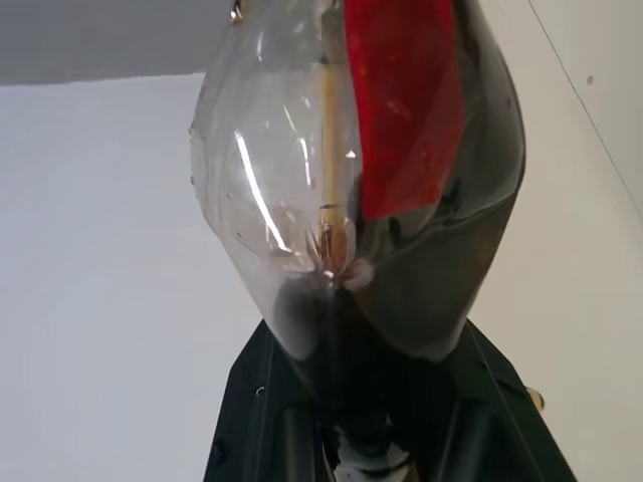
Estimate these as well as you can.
Operator: At what distance from the camera does the spot at pixel (x=564, y=75) appear? Say it as you would aloud.
Robot: Twelve inches
Operator: If you measured straight from the spot at pixel (x=490, y=360) to the spot at pixel (x=564, y=75) with a ruler, what would you get? Say it as you would aloud.
Robot: Twelve inches
Operator: i need the depth for the spot at pixel (x=490, y=360)
Say it as you would aloud.
Robot: Three inches
